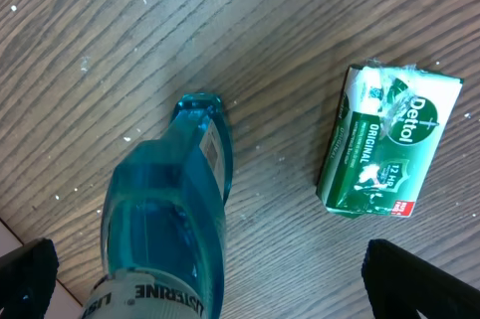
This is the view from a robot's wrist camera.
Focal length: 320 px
> With y growing downward, would a filter keeping objects whose y is smaller than the y of the bottle near (171, 180) keep the green packet near (397, 103)?
yes
> Seen from the camera, does reaching the green packet near (397, 103) from its left put the hand between the bottle near (171, 180) and the green packet near (397, 103)?
yes
> Moving your eyes upward from the bottom of the picture, which do you hit first: the green packet near (397, 103) or the bottle near (171, 180)?
the bottle
> Dragging the green packet near (397, 103) to the right in the image: away from the centre or toward the centre?
away from the centre
